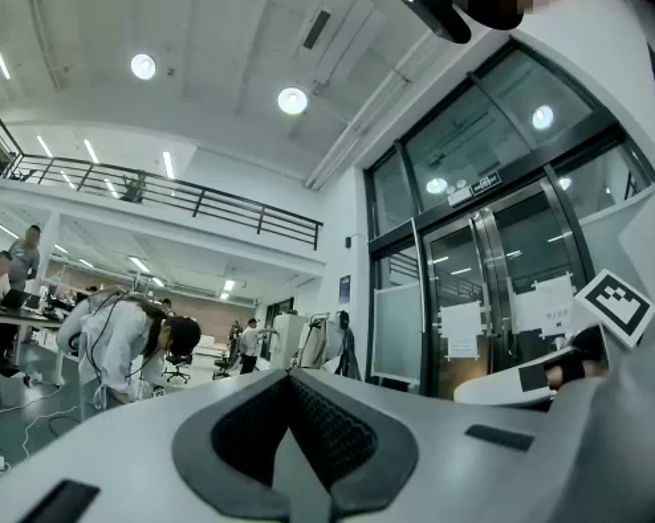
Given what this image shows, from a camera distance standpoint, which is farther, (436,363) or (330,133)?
(330,133)

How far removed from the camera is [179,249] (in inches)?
118.71

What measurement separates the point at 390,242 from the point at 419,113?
2130 millimetres

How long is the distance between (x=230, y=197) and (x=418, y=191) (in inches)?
130.61

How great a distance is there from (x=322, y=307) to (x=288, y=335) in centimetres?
87.9

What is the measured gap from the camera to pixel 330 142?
161.46 inches

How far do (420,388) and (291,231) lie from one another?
342.1 centimetres

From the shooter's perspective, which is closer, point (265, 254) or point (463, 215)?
point (463, 215)

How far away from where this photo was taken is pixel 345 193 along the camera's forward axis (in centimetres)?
399.2

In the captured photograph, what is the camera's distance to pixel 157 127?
2.99m

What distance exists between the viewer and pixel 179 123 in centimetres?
318.8

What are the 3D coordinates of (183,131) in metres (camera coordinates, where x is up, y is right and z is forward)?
(2.940, -2.973, 3.294)

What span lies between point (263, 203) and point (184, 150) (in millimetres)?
2301

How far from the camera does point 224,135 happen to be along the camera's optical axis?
12.141 ft

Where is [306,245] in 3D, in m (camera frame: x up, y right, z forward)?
(0.334, -0.420, 4.175)

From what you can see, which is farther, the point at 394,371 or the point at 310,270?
the point at 310,270

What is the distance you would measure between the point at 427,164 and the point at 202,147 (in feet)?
14.55

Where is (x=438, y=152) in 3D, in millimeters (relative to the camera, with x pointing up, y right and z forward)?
(1560, 1639, 2674)

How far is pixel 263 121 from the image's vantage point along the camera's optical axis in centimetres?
374.0

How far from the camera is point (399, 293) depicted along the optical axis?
2781 millimetres

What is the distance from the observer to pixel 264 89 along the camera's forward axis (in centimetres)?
313.0
